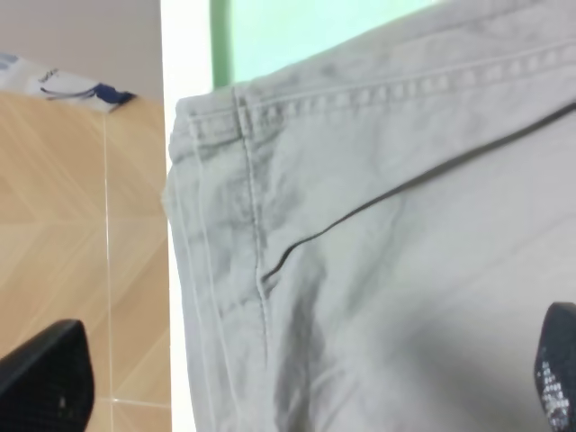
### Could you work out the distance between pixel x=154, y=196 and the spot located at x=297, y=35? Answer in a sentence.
The estimated distance from the spot located at x=297, y=35 to pixel x=154, y=196 is 1.091m.

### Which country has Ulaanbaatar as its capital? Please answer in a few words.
Mongolia

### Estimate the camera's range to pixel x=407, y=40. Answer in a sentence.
Seen from the camera, pixel x=407, y=40 lies at a depth of 0.233m.

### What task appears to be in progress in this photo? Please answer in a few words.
Handling or folding a garment

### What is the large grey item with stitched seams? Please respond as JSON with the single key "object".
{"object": "garment"}

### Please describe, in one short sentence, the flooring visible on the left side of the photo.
The floor is light brown wood laid in an angled pattern.

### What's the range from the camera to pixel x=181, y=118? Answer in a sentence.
The depth of pixel x=181, y=118 is 0.270m.

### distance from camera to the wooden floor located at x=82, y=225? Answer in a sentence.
In camera coordinates, the wooden floor located at x=82, y=225 has a depth of 1.392m.

